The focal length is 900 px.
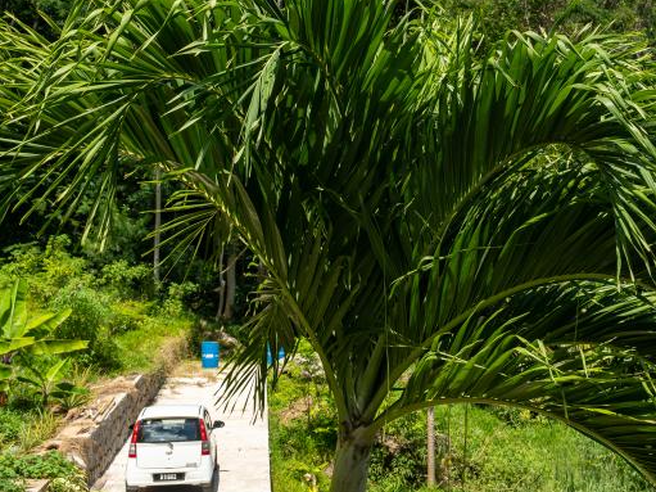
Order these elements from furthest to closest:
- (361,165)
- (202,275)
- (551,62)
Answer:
(202,275)
(361,165)
(551,62)

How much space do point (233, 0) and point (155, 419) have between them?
8913mm

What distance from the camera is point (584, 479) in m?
11.9

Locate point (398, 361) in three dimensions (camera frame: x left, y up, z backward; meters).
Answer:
(-0.34, -0.55, -4.26)

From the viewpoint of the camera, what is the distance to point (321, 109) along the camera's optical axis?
3.82 m

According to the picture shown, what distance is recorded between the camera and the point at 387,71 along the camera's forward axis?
145 inches

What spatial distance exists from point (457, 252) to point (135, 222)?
781 inches

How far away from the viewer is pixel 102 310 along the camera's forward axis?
15.0 meters

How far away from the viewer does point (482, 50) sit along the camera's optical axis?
3.99m

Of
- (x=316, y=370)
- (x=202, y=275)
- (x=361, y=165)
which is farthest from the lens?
(x=202, y=275)

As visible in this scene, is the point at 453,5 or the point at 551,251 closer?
the point at 551,251

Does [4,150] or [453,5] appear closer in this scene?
[4,150]

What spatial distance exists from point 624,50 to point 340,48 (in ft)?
3.93

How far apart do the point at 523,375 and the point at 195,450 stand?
8.13m

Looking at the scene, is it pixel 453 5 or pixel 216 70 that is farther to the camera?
pixel 453 5

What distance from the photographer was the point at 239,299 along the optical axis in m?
24.2

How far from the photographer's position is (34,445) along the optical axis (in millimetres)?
10741

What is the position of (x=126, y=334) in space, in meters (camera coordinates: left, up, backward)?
(3.80, -1.70, -17.82)

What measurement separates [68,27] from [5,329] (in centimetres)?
905

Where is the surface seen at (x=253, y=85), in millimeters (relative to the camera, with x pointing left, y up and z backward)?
(253, 559, -3198)

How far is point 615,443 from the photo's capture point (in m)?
3.92

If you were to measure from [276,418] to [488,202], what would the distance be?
1120 cm

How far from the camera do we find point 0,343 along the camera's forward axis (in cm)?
1104
